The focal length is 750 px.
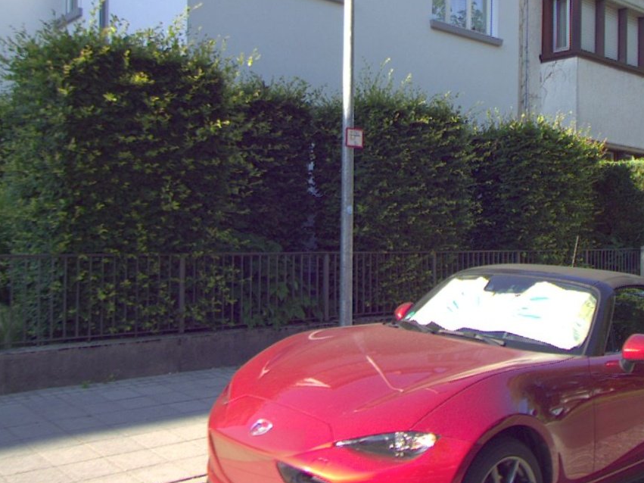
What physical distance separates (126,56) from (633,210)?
10.0 m

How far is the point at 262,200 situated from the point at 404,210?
171 cm

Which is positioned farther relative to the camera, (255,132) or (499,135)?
(499,135)

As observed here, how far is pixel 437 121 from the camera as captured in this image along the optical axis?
952 centimetres

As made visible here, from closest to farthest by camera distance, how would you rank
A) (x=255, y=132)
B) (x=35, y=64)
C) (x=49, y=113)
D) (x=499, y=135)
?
1. (x=49, y=113)
2. (x=35, y=64)
3. (x=255, y=132)
4. (x=499, y=135)

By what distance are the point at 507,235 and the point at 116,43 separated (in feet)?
21.5

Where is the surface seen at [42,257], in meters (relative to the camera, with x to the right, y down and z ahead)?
(-2.48, 0.14, 6.64)

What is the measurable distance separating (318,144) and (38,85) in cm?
388

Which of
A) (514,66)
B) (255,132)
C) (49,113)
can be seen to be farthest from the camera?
(514,66)

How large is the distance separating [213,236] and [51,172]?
161 centimetres

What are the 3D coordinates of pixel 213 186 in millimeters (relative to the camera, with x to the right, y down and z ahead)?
(-1058, -519, 7294)

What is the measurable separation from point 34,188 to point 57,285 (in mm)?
978

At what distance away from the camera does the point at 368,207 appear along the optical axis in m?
8.79

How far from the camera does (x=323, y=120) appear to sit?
9608 mm

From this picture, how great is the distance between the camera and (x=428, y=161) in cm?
934

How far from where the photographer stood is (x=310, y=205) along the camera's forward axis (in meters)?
9.42

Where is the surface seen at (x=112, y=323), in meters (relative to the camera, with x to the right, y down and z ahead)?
(-1.89, 0.71, 6.76)

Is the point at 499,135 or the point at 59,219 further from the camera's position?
the point at 499,135

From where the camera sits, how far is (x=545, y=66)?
1584 cm

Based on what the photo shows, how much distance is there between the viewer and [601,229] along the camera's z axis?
45.2 ft

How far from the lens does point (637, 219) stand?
13.4 m

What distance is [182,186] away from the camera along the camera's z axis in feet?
22.7
